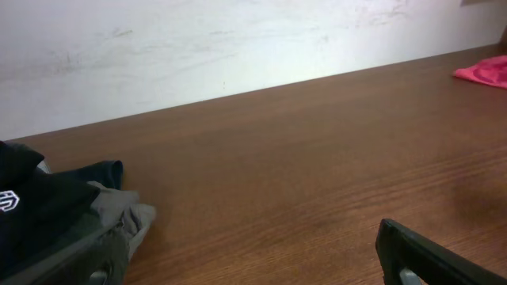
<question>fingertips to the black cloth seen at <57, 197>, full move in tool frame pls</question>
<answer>175 millimetres left / 71 millimetres down / 111 millimetres forward.</answer>
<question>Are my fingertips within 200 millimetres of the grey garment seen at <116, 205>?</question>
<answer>No.</answer>
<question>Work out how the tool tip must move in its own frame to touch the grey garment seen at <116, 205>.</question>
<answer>156 millimetres left / 119 millimetres down / 158 millimetres forward.</answer>
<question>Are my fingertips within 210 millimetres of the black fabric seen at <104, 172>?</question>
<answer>No.</answer>
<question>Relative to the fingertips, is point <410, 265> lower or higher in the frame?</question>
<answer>Lower.</answer>
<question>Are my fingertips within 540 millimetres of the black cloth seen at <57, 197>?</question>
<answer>Yes.</answer>
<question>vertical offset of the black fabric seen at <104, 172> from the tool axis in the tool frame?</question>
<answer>129 millimetres down.</answer>
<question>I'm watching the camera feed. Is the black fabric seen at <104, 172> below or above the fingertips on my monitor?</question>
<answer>Above.</answer>
